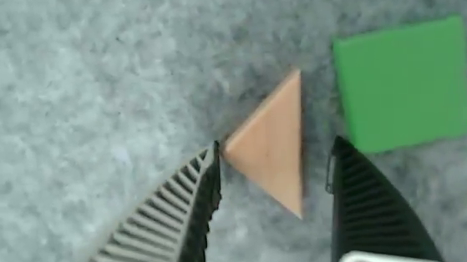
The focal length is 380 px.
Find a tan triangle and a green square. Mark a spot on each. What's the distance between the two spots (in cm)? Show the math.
Tan triangle: at (277, 168), depth ≈ 11.5 cm
Green square: at (403, 83), depth ≈ 10.8 cm
Difference in the image plane ≈ 4.4 cm
Depth difference = 11.5 − 10.8 = 0.7 cm
Straight-line distance = √(difference in the image plane² + depth difference²) = √(4.4² + 0.7²) = 4.5 cm
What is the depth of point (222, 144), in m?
0.12
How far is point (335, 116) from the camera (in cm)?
12.0
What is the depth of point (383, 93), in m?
0.11
